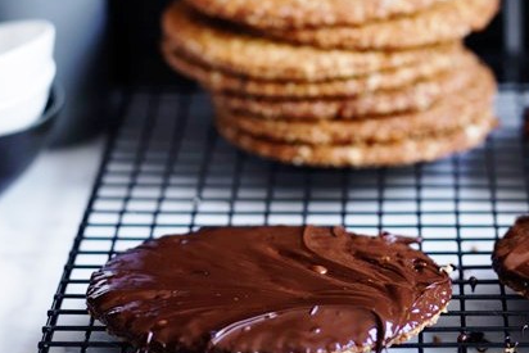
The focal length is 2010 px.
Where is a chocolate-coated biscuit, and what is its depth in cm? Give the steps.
Pixel: (268, 295)
Edges: (86, 298), (451, 290)
Span in pixels = sqrt((451 - 86)**2 + (298 - 290)**2) = 365 px
Actual span ~ 10.8 cm
Distance = focal length * actual span / span in pixels = 2010 * 10.8 / 365 = 59.5 cm
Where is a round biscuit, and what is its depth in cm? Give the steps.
Pixel: (316, 87)
Edges: (175, 69), (468, 62)
Span in pixels = sqrt((468 - 175)**2 + (69 - 62)**2) = 293 px
Actual span ~ 10.3 cm
Distance = focal length * actual span / span in pixels = 2010 * 10.3 / 293 = 70.7 cm
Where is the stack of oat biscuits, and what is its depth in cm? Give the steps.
Pixel: (338, 43)
Edges: (163, 17), (489, 71)
Span in pixels = sqrt((489 - 163)**2 + (71 - 17)**2) = 330 px
Actual span ~ 11.7 cm
Distance = focal length * actual span / span in pixels = 2010 * 11.7 / 330 = 71.3 cm
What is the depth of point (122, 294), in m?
0.599
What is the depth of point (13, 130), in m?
0.669
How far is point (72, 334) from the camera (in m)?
0.619
